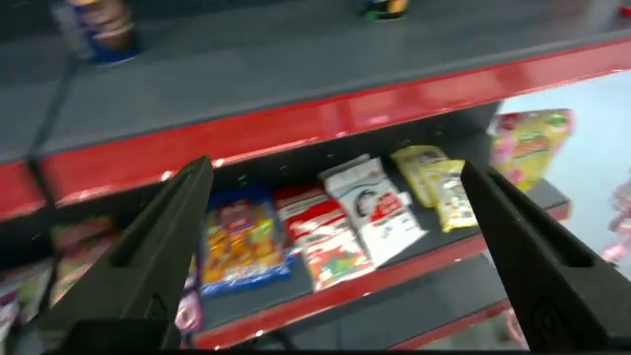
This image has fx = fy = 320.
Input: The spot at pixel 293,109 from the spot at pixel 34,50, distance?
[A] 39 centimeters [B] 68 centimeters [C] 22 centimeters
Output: A
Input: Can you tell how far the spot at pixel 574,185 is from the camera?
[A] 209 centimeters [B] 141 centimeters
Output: B
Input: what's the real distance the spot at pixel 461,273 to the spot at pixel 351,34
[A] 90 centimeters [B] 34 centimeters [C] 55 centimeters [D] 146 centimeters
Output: A
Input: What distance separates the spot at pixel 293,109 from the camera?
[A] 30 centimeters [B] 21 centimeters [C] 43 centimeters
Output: A
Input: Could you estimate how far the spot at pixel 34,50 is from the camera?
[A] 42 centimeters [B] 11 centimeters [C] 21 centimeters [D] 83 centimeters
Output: A
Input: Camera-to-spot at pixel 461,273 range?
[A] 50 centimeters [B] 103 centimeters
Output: B
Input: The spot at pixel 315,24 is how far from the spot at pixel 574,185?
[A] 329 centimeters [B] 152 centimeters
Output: B
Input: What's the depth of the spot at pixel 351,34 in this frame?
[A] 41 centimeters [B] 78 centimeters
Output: A
